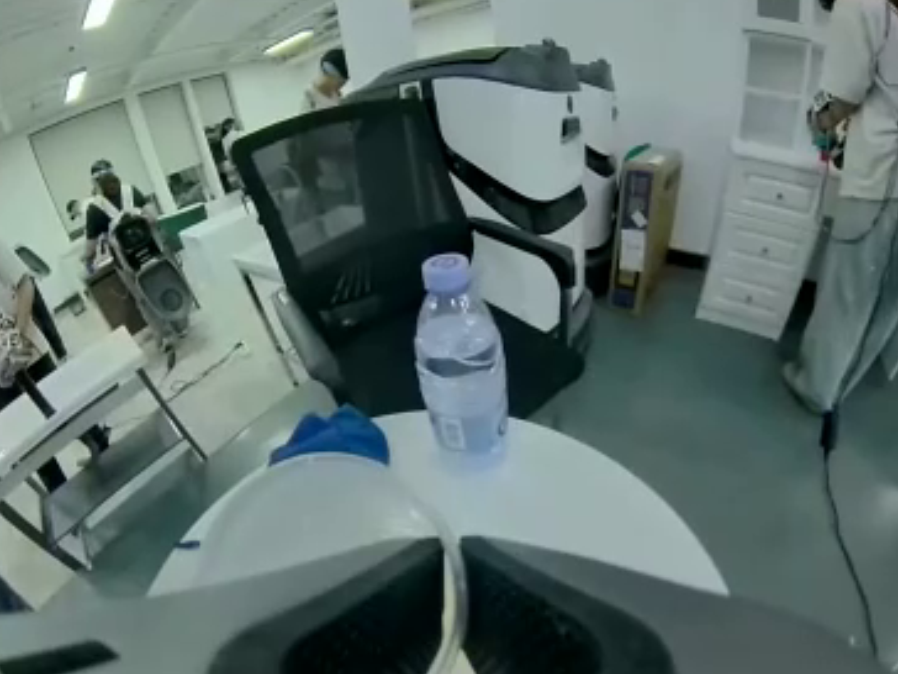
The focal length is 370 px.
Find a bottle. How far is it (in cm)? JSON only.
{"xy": [462, 369], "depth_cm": 26.2}
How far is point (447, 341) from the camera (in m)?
0.255
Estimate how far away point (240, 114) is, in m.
4.566
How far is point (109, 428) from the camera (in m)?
1.612
